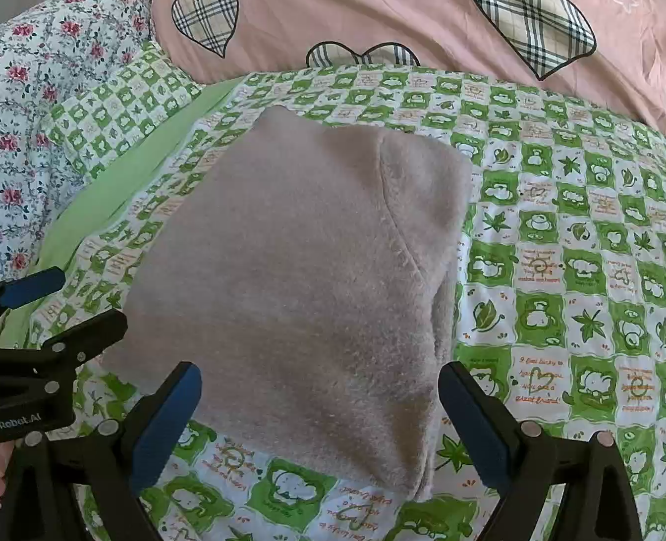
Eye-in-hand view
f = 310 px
Operator: Is the spot at pixel x=72, y=270 or the spot at pixel x=276, y=304 the nearer one?
Robot: spot at pixel x=276, y=304
Operator: When you look at this photo, can you tell me which of the two, the spot at pixel x=270, y=269 or the spot at pixel x=525, y=179, is positioned farther away from the camera that took it?
Robot: spot at pixel x=525, y=179
Operator: Next, the distance between the spot at pixel x=242, y=453 and the spot at pixel x=525, y=179. In centimetres, please. No need to be exact. Just the number.
Robot: 32
